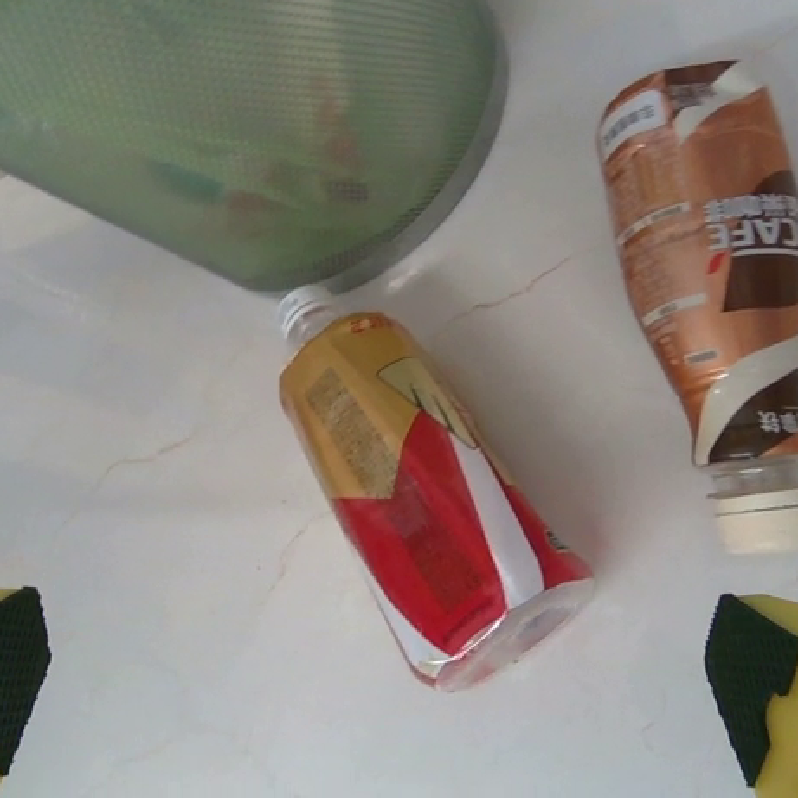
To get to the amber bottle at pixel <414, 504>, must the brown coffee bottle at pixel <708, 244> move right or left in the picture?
left
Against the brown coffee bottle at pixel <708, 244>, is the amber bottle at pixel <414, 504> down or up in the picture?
down
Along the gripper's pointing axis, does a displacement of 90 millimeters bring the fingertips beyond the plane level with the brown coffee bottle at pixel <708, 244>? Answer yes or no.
No
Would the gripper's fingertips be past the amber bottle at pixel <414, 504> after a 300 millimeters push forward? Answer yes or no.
Yes
